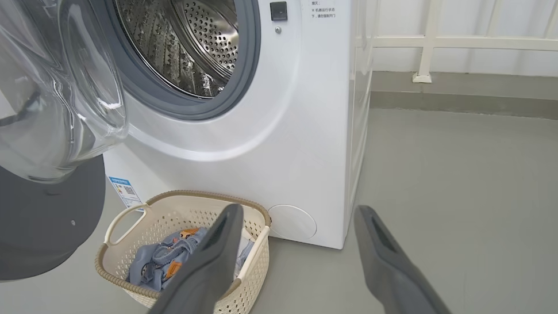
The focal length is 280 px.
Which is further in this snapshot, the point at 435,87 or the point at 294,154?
the point at 435,87

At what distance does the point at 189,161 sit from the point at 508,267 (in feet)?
2.10

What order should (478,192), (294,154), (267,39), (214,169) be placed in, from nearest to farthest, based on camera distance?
(267,39), (294,154), (214,169), (478,192)

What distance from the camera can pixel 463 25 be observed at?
40.48 inches

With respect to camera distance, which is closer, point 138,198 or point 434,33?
point 138,198

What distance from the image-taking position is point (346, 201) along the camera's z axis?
49.3 centimetres

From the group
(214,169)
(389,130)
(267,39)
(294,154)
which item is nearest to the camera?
(267,39)

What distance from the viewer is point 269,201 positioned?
1.814ft

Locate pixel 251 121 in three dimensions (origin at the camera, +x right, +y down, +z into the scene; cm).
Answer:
(-4.4, -5.8, 47.6)

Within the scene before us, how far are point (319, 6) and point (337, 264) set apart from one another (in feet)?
1.50

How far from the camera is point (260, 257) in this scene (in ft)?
1.58

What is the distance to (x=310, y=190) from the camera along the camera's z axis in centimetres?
49.9

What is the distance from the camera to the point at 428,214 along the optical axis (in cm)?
64.9

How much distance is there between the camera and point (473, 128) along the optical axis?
0.95 m

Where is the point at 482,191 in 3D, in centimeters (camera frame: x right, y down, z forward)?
(50.5, 8.6, 68.8)

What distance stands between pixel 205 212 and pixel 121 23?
15.25 inches

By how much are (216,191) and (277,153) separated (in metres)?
0.19

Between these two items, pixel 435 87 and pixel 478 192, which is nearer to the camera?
pixel 478 192

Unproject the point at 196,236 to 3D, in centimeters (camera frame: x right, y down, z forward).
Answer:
(-17.0, 16.4, 59.7)

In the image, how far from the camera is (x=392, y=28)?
43.24 inches

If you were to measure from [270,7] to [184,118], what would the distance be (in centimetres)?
26.4

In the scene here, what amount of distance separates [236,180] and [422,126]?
29.32 inches

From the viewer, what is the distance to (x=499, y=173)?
2.418 ft
